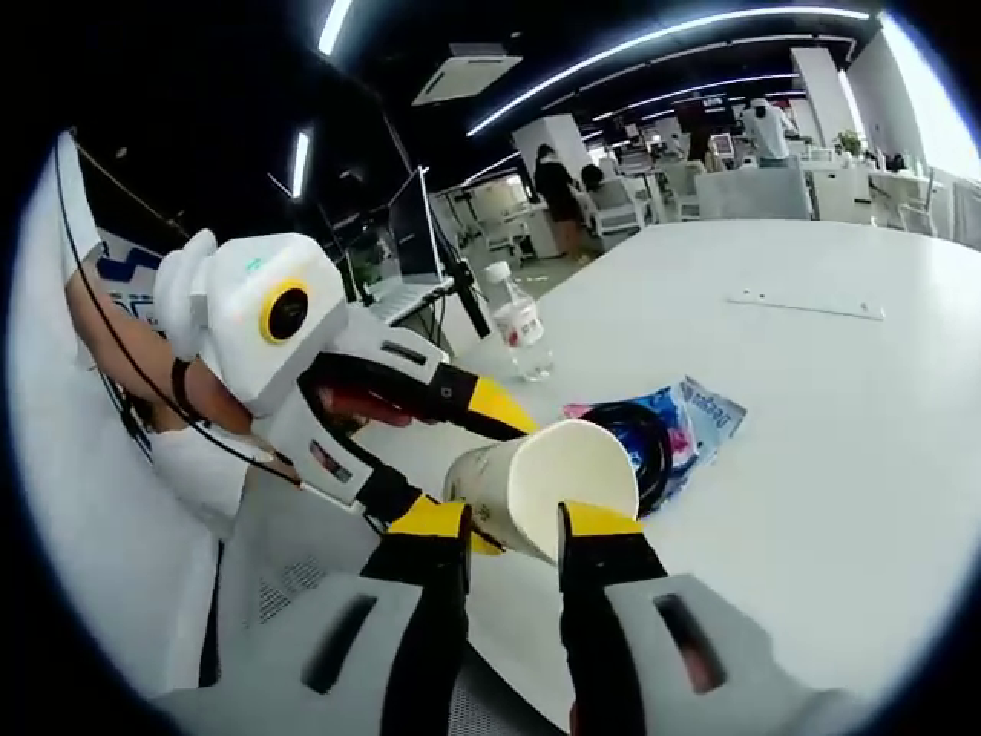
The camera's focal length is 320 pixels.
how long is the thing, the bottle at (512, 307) 17.3 centimetres.
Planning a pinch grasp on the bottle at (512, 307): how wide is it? 5.7 centimetres.
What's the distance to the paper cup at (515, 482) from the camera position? 10.4 centimetres.
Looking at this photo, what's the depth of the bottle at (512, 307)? 41.7 centimetres.
